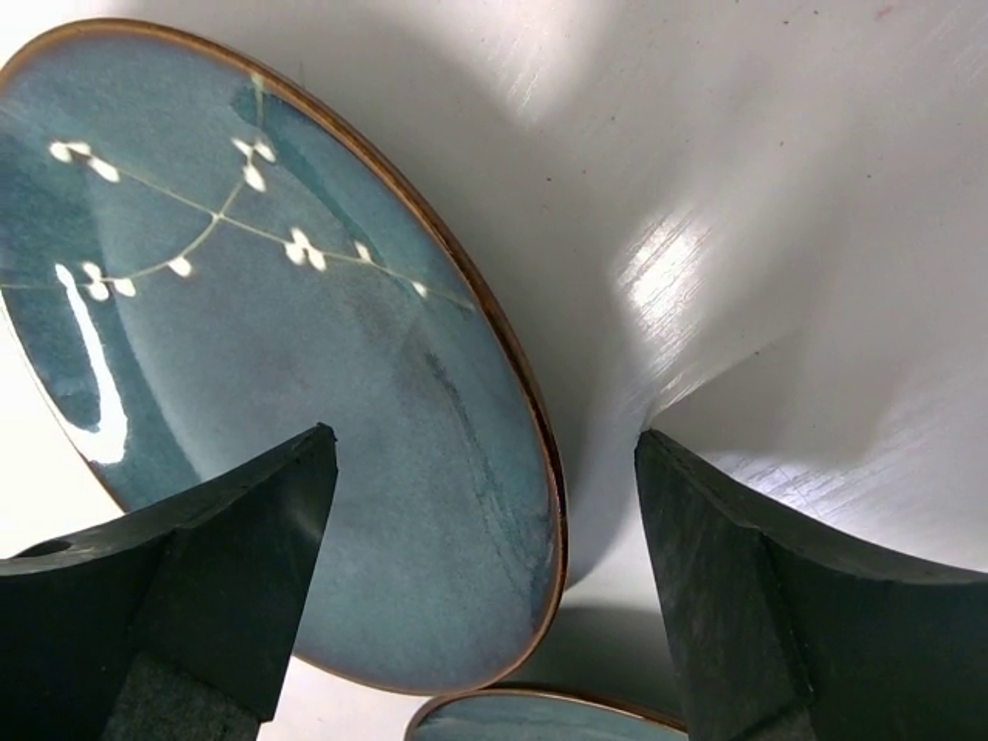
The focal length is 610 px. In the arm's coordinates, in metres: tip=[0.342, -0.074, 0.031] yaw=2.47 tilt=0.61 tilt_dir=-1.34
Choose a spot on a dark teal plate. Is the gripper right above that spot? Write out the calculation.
Dark teal plate: at (224, 277)
Spot straight below the gripper: (484, 443)
Gap right in the picture ≈ -0.093 m
Gap up in the picture ≈ 0.025 m
Picture right, in the arm's axes = (cos(yaw), sin(yaw)) = (cos(2.47), sin(2.47)) = (-0.783, 0.622)
Picture up, in the arm's axes = (-sin(yaw), cos(yaw)) = (-0.622, -0.783)
Move = gap right × picture right + gap up × picture up = -0.093 × (-0.783, 0.622) + 0.025 × (-0.622, -0.783) = (0.057, -0.077) m
Goal = tip + move = (0.342, -0.074) + (0.057, -0.077) = (0.399, -0.151) m
Length of the move = √(0.057² + (-0.077)²) = 0.096 m
Lined up (within 0.02 m)? 0.096 ≥ 0.02, so no
